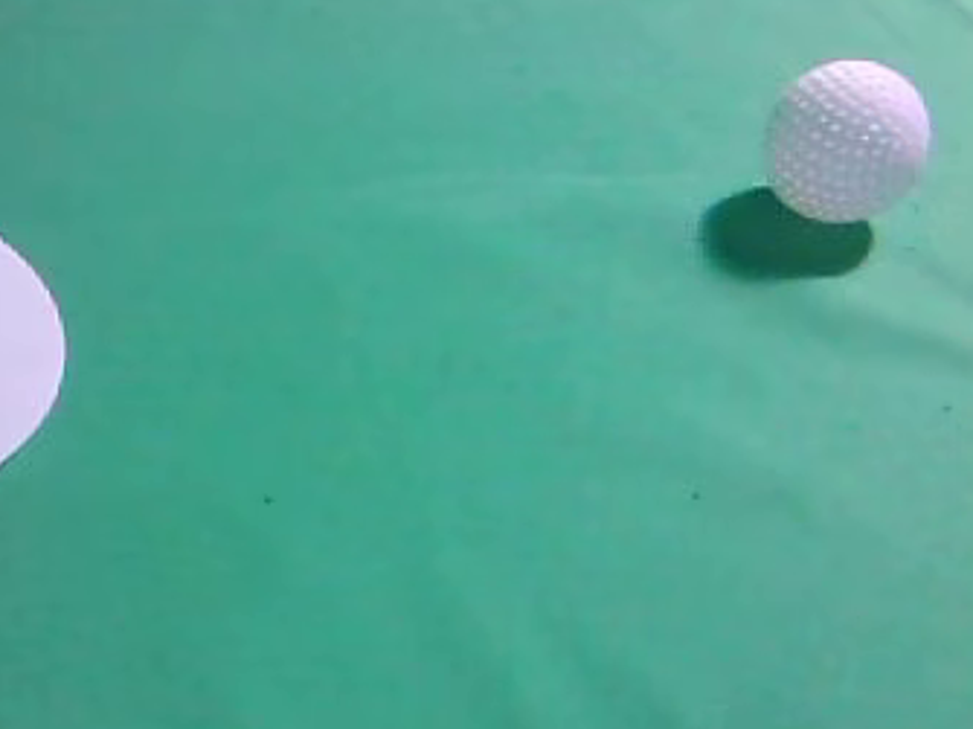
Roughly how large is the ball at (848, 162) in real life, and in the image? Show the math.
Physical span ≈ 3.9 cm
Edges: (848, 62), (848, 222)
Apparent span = 222 - 62 = 160 px
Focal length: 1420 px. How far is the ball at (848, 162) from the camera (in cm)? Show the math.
Distance = focal length · physical span / apparent span = 1420 · 3.9 / 160 = 34.6 cm
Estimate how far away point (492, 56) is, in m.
0.437
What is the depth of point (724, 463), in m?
0.312
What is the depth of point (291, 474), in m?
0.304
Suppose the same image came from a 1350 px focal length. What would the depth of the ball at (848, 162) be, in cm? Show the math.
Distance = focal length · physical span / apparent span = 1350 · 3.9 / 160 = 32.9 cm
